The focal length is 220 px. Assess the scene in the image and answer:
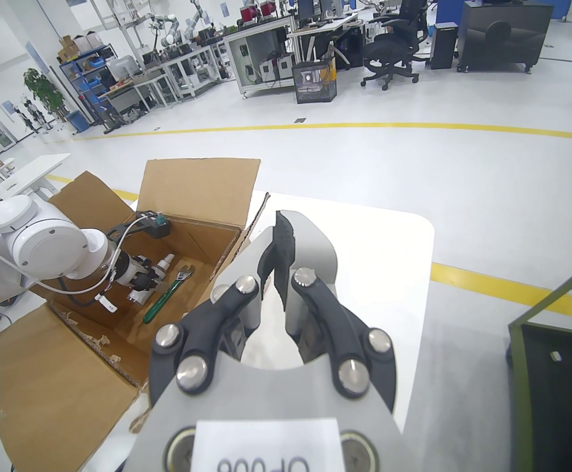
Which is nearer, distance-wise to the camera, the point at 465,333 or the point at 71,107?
the point at 465,333

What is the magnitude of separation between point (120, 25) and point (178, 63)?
165.2 cm

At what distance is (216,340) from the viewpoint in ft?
0.227

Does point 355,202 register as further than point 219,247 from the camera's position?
Yes

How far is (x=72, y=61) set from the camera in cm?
412.0

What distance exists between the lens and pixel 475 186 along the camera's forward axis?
4.052 ft

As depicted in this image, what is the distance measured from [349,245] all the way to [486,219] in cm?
115.3

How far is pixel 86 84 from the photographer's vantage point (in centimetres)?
439.7

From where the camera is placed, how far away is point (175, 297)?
480 millimetres

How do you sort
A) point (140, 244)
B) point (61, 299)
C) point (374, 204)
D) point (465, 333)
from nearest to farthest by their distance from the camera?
1. point (61, 299)
2. point (140, 244)
3. point (465, 333)
4. point (374, 204)

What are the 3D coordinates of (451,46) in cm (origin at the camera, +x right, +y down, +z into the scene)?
(210.2, -222.0, 231.5)

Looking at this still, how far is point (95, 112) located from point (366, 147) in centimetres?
605.3

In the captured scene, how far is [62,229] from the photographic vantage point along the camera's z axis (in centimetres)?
25.0

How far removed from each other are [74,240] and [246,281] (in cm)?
31.0

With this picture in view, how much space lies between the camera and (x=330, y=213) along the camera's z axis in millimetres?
532

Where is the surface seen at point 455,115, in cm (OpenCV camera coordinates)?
(157.6, -102.1, 177.3)

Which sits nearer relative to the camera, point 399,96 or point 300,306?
point 300,306

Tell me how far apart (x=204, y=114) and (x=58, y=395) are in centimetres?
390.6

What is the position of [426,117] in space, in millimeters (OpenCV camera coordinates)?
(1341, -1015, 1841)

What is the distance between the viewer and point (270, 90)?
3.363 m

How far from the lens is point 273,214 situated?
58.6 cm

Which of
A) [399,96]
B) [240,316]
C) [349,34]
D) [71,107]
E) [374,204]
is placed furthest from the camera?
[71,107]

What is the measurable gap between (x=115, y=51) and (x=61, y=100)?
67.61 inches
